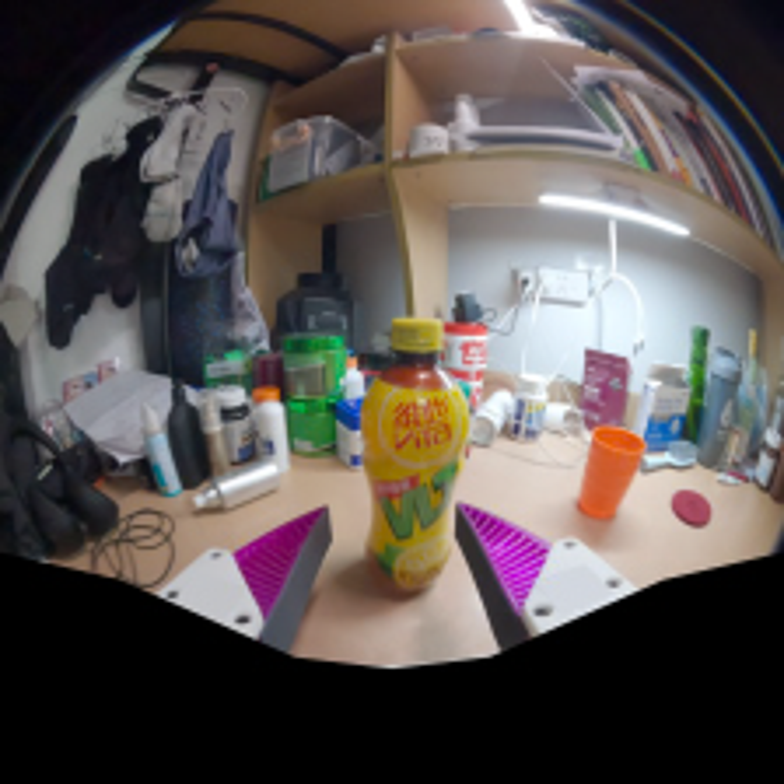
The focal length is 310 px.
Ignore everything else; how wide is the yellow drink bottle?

My estimate is 5.8 cm.

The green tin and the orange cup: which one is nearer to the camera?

Going with the orange cup.

